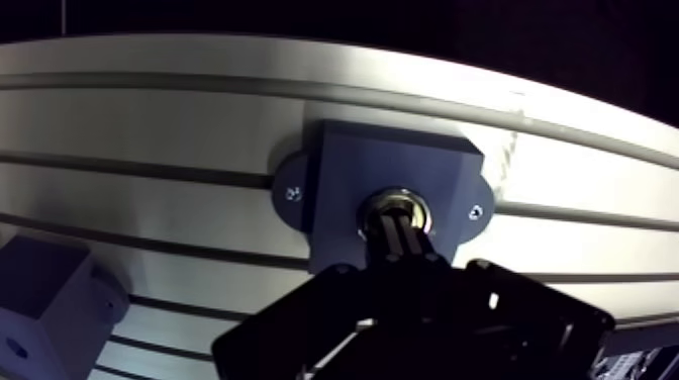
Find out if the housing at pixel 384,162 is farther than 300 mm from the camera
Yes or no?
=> no
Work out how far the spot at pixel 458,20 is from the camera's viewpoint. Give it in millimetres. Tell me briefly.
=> Looks like 170 mm.
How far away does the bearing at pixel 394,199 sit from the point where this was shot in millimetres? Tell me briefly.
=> 174 mm from the camera.
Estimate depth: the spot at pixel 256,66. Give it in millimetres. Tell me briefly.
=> Approximately 174 mm.
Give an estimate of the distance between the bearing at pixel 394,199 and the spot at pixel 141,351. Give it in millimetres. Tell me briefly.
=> 234 mm
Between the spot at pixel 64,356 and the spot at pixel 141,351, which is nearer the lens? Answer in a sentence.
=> The nearer one is the spot at pixel 64,356.
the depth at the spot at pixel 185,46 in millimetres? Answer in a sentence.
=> It's about 170 mm away.
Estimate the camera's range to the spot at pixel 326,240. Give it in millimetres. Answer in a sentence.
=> It's roughly 186 mm from the lens.
